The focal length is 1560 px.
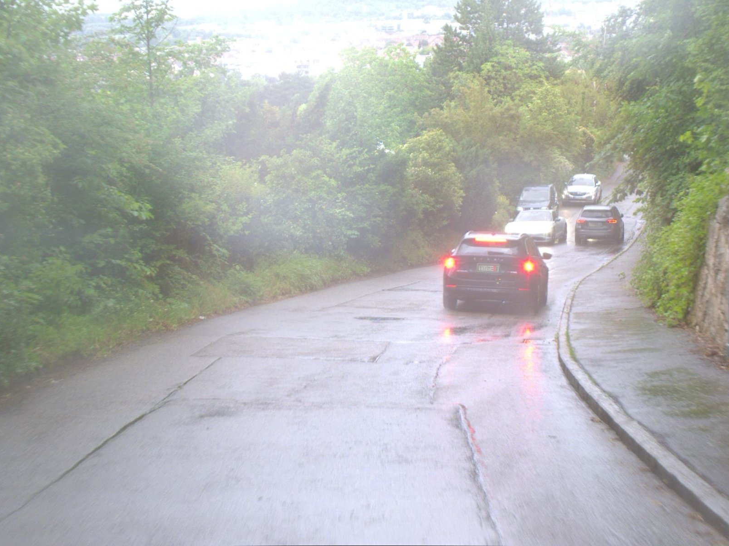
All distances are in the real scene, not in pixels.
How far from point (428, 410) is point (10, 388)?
382 centimetres

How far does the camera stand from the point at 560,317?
91.8 feet

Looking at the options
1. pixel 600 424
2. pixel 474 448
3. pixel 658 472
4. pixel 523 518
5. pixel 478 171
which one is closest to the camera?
pixel 523 518

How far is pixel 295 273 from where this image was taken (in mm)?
31160

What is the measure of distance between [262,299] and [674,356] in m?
12.0

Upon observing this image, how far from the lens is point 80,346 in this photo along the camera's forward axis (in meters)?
17.3

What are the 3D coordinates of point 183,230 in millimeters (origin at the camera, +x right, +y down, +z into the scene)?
(-2873, -674, 24809)

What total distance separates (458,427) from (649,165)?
65.0 ft

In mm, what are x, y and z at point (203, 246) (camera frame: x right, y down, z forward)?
(-2827, -454, 27428)

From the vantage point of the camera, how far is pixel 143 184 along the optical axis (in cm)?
2420

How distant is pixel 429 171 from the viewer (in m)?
48.6

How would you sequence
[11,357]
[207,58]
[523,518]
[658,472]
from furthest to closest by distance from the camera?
[207,58] > [11,357] > [658,472] > [523,518]

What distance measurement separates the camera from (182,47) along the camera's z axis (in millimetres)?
27487

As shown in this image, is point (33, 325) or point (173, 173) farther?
point (173, 173)

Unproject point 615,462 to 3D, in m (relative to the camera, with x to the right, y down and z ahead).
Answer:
(1.71, 1.29, 10.62)

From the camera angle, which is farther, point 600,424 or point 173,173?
point 173,173

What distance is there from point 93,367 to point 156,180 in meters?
7.22

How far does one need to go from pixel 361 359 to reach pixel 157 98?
24.7 ft

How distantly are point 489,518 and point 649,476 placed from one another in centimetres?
190

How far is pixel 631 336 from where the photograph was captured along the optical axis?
21243 millimetres

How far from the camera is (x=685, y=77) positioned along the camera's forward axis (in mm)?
30796

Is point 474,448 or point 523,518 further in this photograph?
point 474,448

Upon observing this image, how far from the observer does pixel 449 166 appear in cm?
4995
